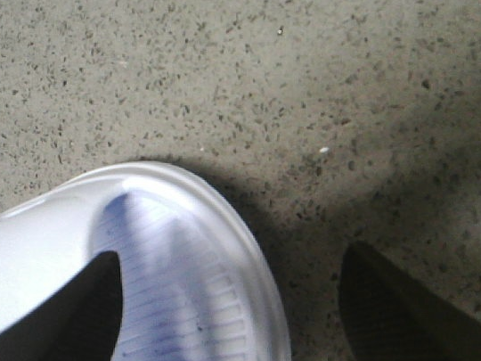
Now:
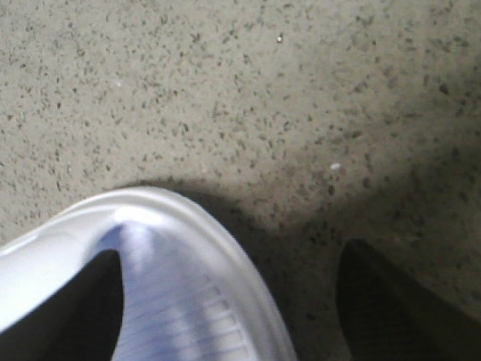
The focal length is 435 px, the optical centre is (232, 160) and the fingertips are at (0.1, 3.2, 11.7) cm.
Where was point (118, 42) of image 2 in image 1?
[126, 26]
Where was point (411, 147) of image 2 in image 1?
[393, 135]
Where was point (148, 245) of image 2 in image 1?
[151, 213]
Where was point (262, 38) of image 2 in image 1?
[263, 30]
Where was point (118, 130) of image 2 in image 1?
[121, 109]
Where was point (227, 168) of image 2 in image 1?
[224, 148]
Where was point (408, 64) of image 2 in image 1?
[395, 60]
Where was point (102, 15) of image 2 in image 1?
[112, 0]
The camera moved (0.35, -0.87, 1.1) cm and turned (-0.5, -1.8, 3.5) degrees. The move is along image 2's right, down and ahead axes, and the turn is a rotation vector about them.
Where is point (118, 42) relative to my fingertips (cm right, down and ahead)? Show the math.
Same point in image 1: (126, 26)
Lens distortion: small
With the camera's turn undone = (126, 26) rotated by (0.5, 1.8, -3.5) degrees = (132, 29)
Parallax in x = 132 - 118 = 14 px
Pixels from centre = 132 - 232 = -100 px
Depth = (focal length * move right - pixels from centre * move ahead) / parallax = (435 * 0.35 - (-100) * 1.1) / 14 = (152.25 - (-110)) / 14 = 262.25 / 14 = 18.7 cm
Right of the camera = (x - centre x) * depth / focal length = (118 - 232) * 18.7 / 435 = -4.9 cm
Down from the camera = (y - centre y) * depth / focal length = (42 - 160) * 18.7 / 435 = -5.1 cm
Offset = (right, down, depth) - fingertips = (-4.9, -5.1, 18.7) - (0.1, 3.2, 11.7) = (-5.0, -8.3, 7.0) cm
Between the fingers? no
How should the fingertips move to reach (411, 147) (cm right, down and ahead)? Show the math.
Same point in image 1: (393, 135)
Lens distortion: small
With the camera's turn undone = (393, 135) rotated by (0.5, 1.8, -3.5) degrees = (407, 121)
Parallax in y = 121 - 147 = -26 px
Pixels from centre = 121 - 160 = -39 px
Depth = (focal length * move down - pixels from centre * move ahead) / parallax = (435 * (-0.87) - (-39) * 1.1) / (-26) = (-378.45 - (-42.9)) / (-26) = -335.55 / (-26) = 12.9 cm
Right of the camera = (x - centre x) * depth / focal length = (411 - 232) * 12.9 / 435 = 5.3 cm
Down from the camera = (y - centre y) * depth / focal length = (147 - 160) * 12.9 / 435 = -0.4 cm
Offset = (right, down, depth) - fingertips = (5.3, -0.4, 12.9) - (0.1, 3.2, 11.7) = (5.2, -3.6, 1.2) cm
Between the fingers? no
